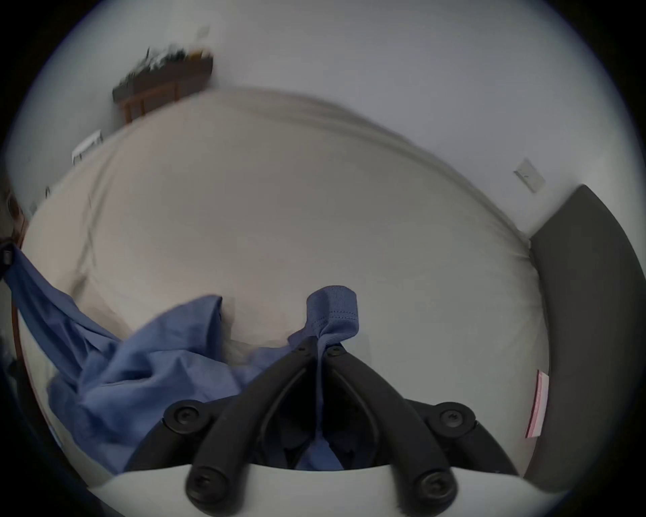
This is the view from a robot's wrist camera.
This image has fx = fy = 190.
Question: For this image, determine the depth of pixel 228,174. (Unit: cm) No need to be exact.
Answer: About 35 centimetres.

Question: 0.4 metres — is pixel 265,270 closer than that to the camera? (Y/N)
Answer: Y.

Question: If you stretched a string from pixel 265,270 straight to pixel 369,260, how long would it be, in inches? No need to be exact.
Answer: About 6 inches.

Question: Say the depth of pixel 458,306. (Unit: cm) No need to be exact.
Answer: About 28 centimetres.

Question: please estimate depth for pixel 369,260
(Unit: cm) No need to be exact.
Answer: About 30 centimetres.

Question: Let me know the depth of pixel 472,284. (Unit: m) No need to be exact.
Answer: About 0.32 metres.

